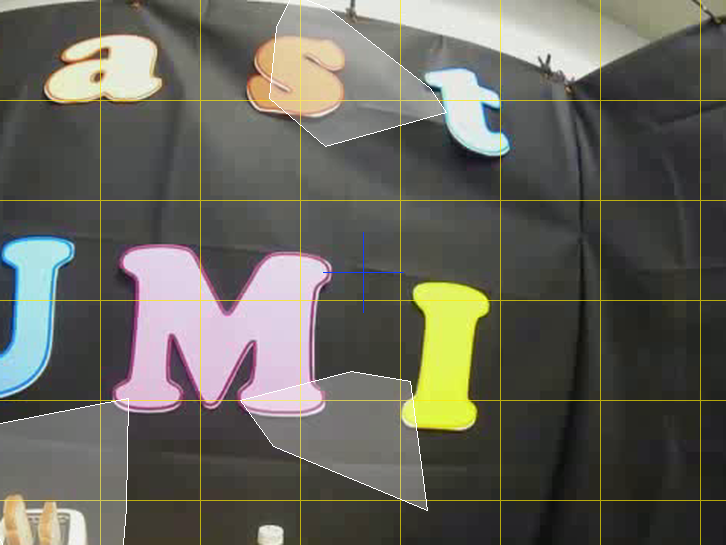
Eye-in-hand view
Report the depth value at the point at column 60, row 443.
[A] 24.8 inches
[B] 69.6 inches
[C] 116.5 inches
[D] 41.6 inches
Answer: A
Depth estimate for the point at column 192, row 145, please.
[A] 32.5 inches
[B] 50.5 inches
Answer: A
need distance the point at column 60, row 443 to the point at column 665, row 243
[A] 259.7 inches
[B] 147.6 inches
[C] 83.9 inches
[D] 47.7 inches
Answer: D
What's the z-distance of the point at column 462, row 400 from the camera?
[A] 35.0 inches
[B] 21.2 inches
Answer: A
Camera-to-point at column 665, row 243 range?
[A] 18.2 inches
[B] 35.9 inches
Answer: B
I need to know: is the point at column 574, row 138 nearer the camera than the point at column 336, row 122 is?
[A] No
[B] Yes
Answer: A
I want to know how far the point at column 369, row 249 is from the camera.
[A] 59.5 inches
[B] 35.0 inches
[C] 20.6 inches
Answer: B
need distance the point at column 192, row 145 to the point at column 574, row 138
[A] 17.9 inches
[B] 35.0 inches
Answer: B
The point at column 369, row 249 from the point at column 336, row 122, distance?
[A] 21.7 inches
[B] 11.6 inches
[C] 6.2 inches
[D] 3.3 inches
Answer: B
